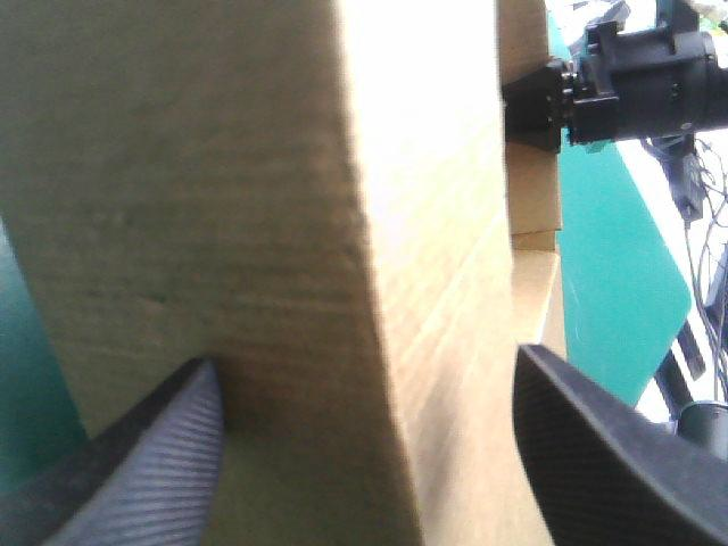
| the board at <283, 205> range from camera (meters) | 0.10 |
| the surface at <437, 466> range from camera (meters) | 0.12 |
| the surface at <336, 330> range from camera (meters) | 0.10 |
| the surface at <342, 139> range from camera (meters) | 0.09 |
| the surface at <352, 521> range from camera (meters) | 0.11 |
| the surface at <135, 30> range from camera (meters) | 0.10 |
